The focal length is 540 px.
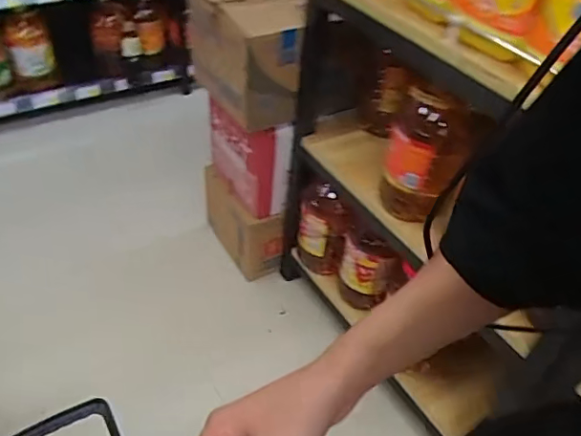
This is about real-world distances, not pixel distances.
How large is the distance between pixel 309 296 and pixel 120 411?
605 millimetres

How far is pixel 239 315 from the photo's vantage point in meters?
1.52

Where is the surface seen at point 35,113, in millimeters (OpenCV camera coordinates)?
(-961, -395, 2025)

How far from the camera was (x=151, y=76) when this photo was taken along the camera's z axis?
209.9 cm

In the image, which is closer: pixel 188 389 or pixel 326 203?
pixel 326 203

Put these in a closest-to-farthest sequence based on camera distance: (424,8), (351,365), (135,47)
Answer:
(351,365) → (424,8) → (135,47)

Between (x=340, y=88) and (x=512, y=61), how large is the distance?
0.57m

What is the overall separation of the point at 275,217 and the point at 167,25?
1.18 metres

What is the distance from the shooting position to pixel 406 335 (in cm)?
37.8

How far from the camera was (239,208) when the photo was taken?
1.48 m

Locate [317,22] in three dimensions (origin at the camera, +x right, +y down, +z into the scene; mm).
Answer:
(57, -410, 1127)

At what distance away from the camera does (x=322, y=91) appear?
128.6cm

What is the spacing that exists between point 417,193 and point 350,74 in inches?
15.77

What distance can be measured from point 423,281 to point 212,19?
3.128 ft

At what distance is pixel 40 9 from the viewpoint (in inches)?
73.05

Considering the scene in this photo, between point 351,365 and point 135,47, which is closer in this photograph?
point 351,365

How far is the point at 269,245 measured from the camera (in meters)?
1.55

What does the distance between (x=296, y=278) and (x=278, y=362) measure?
251 mm

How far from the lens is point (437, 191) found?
3.449 ft

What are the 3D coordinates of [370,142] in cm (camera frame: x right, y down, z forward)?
(19.5, -18.4, 131.3)

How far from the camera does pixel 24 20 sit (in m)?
1.84

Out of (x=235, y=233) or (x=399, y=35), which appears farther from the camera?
(x=235, y=233)

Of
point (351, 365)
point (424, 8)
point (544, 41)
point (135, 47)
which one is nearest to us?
point (351, 365)
